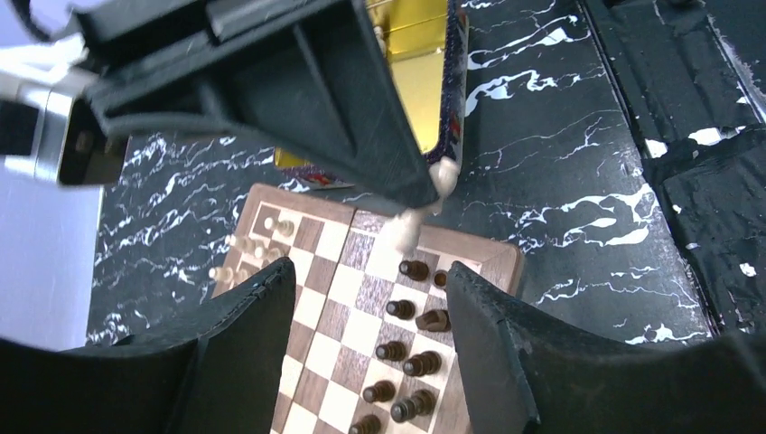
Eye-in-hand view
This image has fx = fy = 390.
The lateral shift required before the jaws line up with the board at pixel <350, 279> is 2.0 cm to the left.
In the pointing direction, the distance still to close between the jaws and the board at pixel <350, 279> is 9.3 cm.
